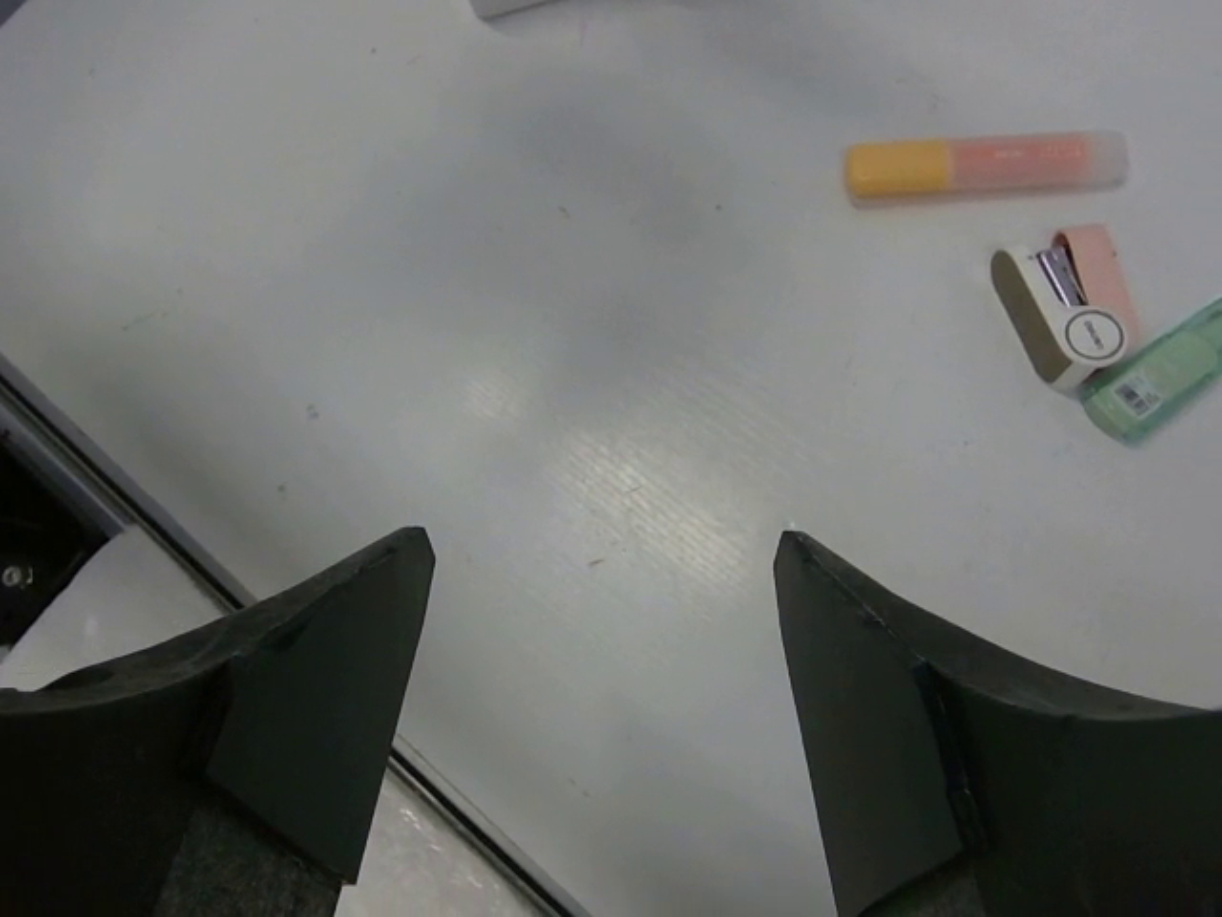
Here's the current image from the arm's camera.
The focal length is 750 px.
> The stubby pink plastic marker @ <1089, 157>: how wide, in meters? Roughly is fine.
Around 0.02 meters.
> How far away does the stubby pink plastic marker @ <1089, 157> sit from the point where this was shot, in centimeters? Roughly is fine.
Around 32 centimeters.
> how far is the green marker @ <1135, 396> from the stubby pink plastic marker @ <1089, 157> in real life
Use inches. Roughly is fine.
Around 4 inches.
